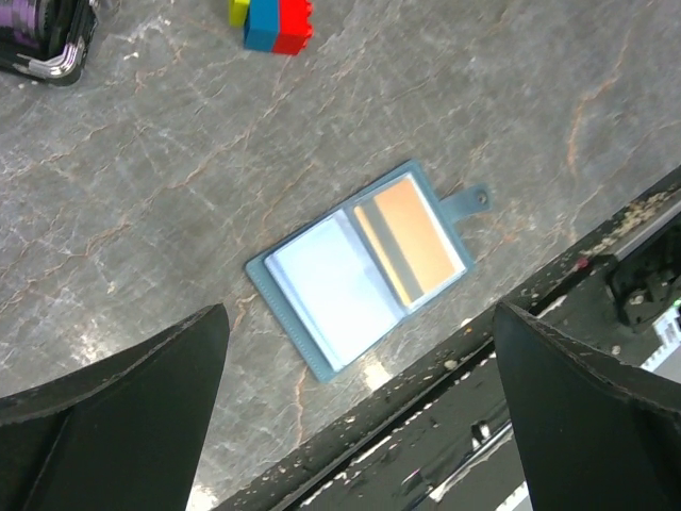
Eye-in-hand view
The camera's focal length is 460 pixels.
Is point [545, 286] nearer to the point the photo was taken from than point [241, 376]?
Answer:
no
How far from the light-blue folding card holder at [365, 266] is point [285, 405]? Answer in millimetres. No need to be exact. Don't use digits.
Answer:
one hundred fourteen millimetres
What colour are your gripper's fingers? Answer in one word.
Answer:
Black
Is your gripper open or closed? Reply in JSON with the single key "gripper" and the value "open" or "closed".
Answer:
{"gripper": "open"}
From the camera, how far is point [400, 217]? Answer in millimetres. No need to be exact. Don't use digits.
Answer:
three hundred fifty-four millimetres
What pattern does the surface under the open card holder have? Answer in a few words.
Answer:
Marble-like veins
Tell me the distance from the viewpoint to the light-blue folding card holder at [365, 266]. Answer in millimetres. No need to be exact. Don't use digits.
Answer:
three hundred forty-two millimetres
